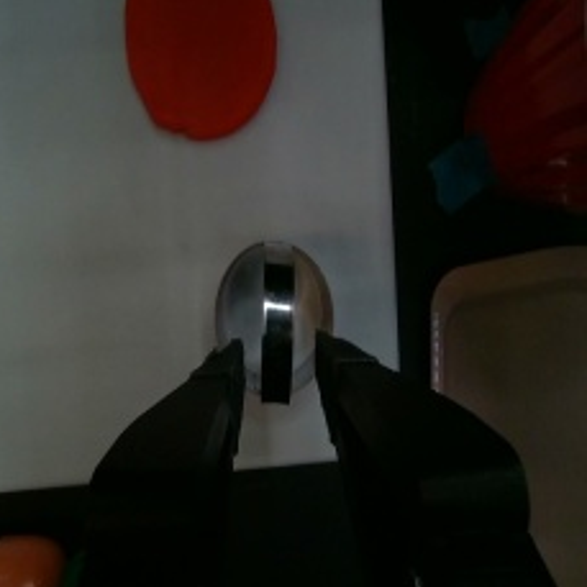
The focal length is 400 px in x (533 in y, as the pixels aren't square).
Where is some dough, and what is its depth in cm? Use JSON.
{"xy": [198, 47], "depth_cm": 21.1}
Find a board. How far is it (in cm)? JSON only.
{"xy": [85, 288], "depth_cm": 22.7}
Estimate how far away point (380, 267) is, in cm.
22.3
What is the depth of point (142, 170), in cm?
22.5
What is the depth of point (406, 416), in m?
0.085
